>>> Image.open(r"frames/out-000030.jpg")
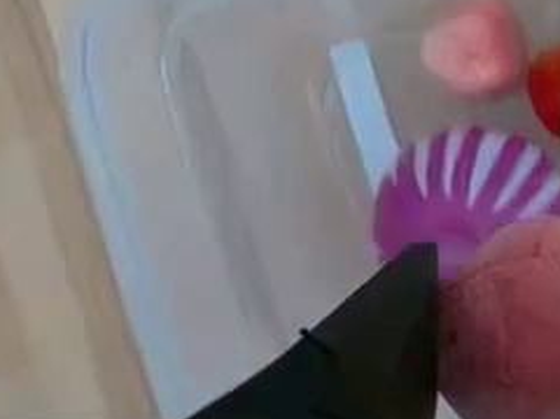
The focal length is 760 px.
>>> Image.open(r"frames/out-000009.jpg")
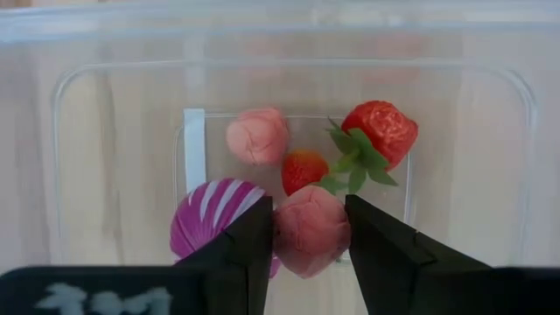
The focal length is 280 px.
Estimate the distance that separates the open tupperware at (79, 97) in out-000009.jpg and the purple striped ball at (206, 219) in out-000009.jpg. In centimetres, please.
Roughly 11.8 cm.

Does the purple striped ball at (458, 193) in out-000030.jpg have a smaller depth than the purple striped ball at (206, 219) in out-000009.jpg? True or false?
False.

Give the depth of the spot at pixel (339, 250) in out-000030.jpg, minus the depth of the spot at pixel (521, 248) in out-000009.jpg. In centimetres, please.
10.2 cm.

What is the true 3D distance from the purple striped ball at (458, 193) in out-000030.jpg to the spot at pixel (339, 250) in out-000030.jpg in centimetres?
Roughly 6.8 cm.

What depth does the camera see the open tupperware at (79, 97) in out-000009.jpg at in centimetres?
Roughly 16.5 cm.

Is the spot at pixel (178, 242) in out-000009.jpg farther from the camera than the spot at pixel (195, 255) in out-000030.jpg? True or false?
False.

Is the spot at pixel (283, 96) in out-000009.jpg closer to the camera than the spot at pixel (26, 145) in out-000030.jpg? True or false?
True.

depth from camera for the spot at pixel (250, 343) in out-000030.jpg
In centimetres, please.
Roughly 26.1 cm.

